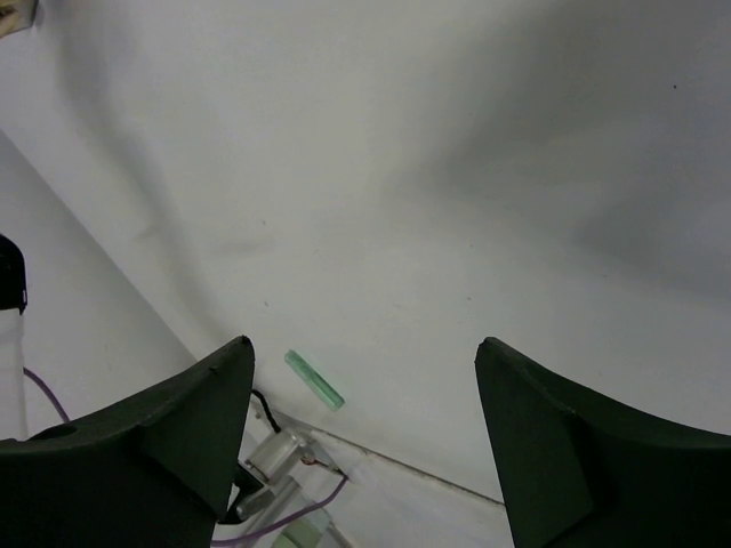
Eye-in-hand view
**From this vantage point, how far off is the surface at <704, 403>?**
200 mm.

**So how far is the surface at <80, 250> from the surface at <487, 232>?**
905 mm.

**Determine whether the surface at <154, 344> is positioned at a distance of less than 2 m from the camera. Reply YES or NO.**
YES.

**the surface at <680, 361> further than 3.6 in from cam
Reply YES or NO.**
YES.

